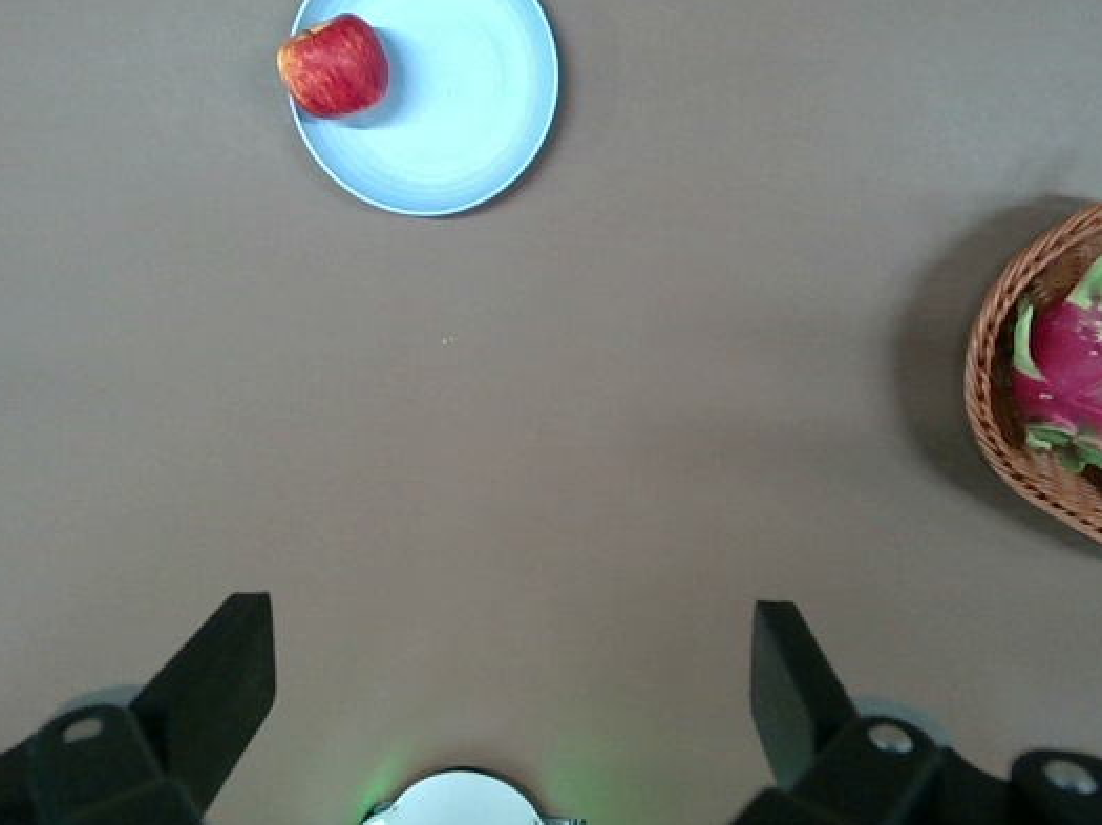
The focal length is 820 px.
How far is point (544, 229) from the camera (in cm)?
63.0
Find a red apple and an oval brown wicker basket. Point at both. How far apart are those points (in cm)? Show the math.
Red apple: at (332, 64), depth ≈ 54.6 cm
Oval brown wicker basket: at (1046, 269), depth ≈ 57.3 cm
Offset in the image plane ≈ 51.6 cm
Depth offset = 57.3 - 54.6 = 2.7 cm
Distance = √(offset in the image plane² + depth offset²) = √(51.6² + 2.7²) = 51.7 cm
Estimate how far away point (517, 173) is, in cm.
60.2
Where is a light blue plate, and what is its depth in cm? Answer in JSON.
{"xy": [462, 120], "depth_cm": 60.9}
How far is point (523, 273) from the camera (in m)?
0.64
